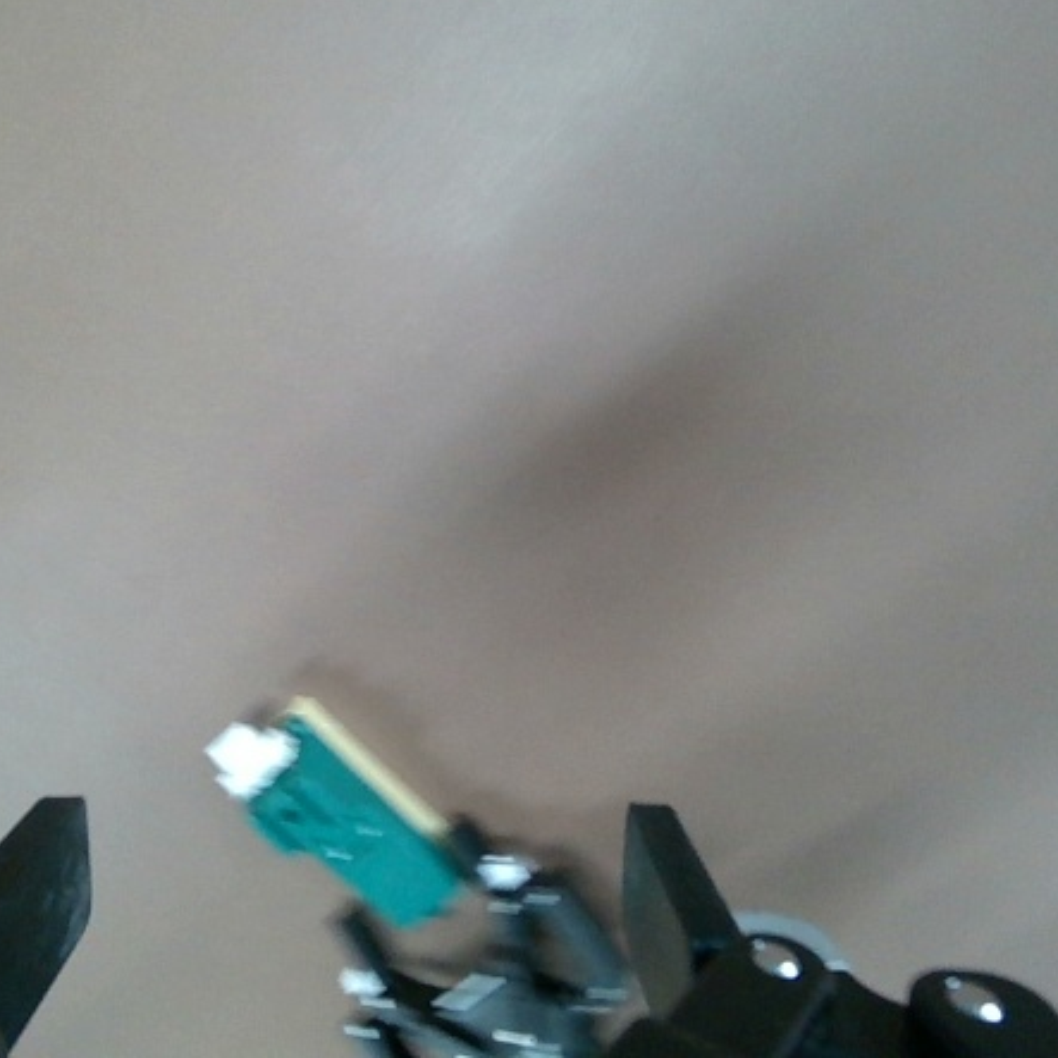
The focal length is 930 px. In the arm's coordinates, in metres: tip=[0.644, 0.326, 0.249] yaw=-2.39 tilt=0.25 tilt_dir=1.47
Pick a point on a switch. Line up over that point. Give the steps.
Switch: at (349, 820)
Going straight down, the gripper lands at: (504, 466)
Offset right in the picture ≈ -0.067 m
Offset up in the picture ≈ -0.167 m
Picture right, in the arm's axes = (cos(yaw), sin(yaw)) = (cos(-2.39), sin(-2.39)) = (-0.731, -0.683)
Picture up, in the arm's axes = (-sin(yaw), cos(yaw)) = (0.683, -0.731)
Move = offset right × picture right + offset up × picture up = -0.067 × (-0.731, -0.683) + (-0.167) × (0.683, -0.731) = (-0.065, 0.168) m
Goal = tip + move = (0.644, 0.326) + (-0.065, 0.168) = (0.579, 0.494) m
Distance to move = √((-0.065)² + 0.168²) = 0.180 m
Lined up already (within 0.02 m)? 0.180 ≥ 0.02, so no
